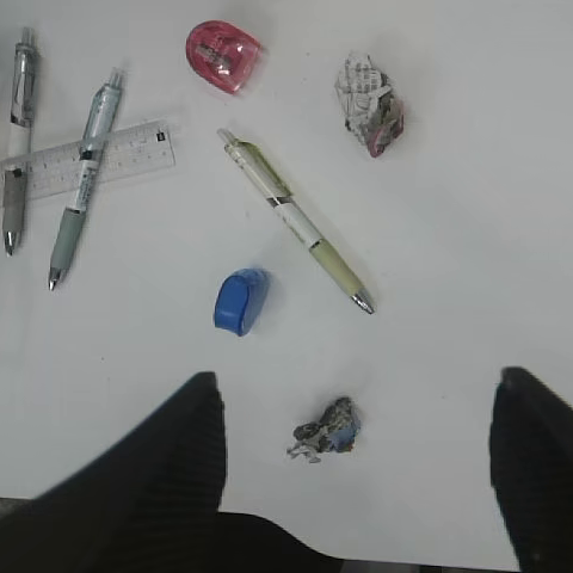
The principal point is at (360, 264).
Input: Measured from the gripper fingertips, where does the small paper scrap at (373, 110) sit? Use centimeters and the camera axes x right, y down, z forward, and give x, y, z.
Output: (0.9, -11.7, 22.8)
Input: What is the position of the blue sharpener relative to the gripper's fingertip point, as x, y, z in centimeters with camera axes x right, y down, z forward?
Output: (-6.7, -0.9, 21.7)
